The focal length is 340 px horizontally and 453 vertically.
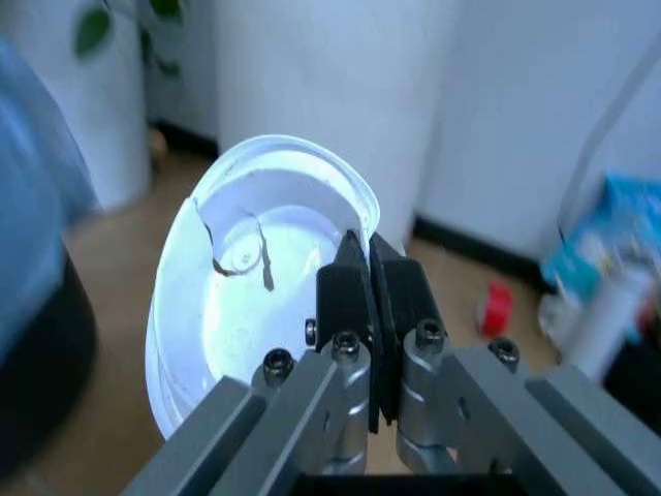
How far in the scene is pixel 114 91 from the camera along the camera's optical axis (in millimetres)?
837

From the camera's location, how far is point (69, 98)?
0.778 metres

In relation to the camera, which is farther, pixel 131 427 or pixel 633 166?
pixel 633 166

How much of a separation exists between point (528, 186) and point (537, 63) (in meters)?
0.227

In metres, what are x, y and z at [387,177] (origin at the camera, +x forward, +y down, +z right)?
(0.513, -0.082, 0.092)

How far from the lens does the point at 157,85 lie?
125.2 cm

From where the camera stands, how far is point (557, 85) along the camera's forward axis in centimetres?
78.2

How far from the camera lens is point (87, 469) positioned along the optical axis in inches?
19.05

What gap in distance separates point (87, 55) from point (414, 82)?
24.59 inches

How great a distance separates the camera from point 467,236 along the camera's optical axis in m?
0.978

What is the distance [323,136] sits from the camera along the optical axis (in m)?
0.467

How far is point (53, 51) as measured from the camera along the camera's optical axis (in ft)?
2.390

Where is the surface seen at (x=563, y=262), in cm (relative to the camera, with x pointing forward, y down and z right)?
(76.6, 2.6, 54.5)

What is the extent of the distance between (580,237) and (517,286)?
20.0cm

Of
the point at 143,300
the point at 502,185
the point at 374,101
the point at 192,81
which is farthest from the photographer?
the point at 192,81

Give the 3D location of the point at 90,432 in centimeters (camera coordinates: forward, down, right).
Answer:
(52.1, 21.8, -37.5)

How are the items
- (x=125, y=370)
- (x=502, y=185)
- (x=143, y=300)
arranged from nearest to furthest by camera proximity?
1. (x=125, y=370)
2. (x=143, y=300)
3. (x=502, y=185)

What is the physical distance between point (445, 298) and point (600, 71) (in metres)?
0.512

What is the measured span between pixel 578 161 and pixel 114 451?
1067 mm

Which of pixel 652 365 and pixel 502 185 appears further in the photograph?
pixel 502 185

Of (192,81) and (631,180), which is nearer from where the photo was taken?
(631,180)

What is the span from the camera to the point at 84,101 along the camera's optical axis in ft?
2.609

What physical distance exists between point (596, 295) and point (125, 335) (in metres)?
0.941
